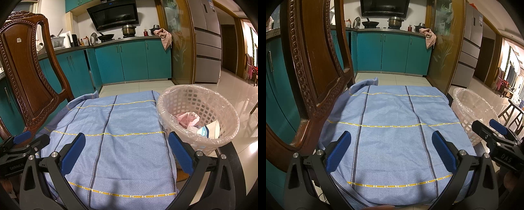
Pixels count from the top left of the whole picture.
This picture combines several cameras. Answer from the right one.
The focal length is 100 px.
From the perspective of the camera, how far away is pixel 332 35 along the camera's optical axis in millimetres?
606

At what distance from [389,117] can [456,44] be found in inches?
46.29

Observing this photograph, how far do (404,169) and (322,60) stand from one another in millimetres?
307

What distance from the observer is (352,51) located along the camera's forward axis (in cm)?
115.9

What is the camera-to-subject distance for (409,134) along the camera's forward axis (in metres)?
0.25

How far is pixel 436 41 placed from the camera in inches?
49.97

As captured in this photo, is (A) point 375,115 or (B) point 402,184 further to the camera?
(A) point 375,115

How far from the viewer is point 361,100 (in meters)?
0.35

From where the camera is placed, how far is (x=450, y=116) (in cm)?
30.1

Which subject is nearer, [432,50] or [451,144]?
[451,144]

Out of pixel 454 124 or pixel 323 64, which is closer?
pixel 323 64

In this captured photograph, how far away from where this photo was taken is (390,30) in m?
1.22

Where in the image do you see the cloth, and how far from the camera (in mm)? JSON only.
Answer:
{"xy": [392, 113], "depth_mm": 311}

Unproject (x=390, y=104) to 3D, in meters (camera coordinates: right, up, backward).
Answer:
(0.000, -0.001, -0.344)

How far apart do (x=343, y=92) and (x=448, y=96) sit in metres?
1.36

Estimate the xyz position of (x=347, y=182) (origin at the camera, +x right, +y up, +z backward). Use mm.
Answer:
(-82, -148, -130)

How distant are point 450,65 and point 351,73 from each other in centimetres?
115.0

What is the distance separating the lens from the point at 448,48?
1.00 metres
